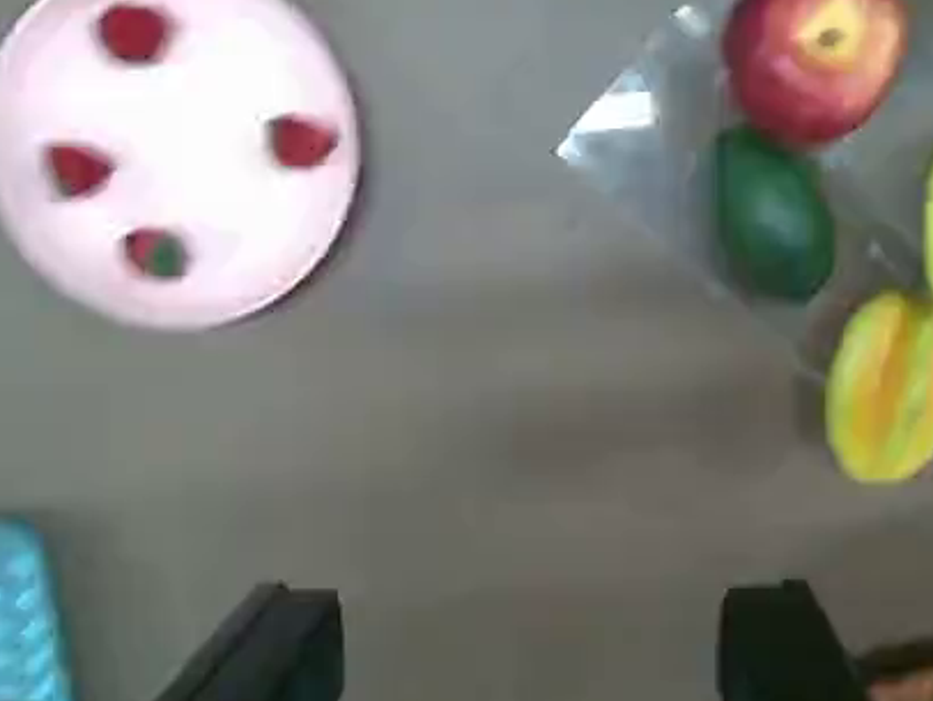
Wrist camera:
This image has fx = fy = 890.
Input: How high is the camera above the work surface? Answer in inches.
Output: 20.8 inches
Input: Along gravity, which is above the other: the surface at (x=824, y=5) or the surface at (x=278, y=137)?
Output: the surface at (x=824, y=5)
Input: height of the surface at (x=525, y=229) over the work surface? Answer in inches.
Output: 0.0 inches
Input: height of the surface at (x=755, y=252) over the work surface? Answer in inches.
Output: 3.1 inches
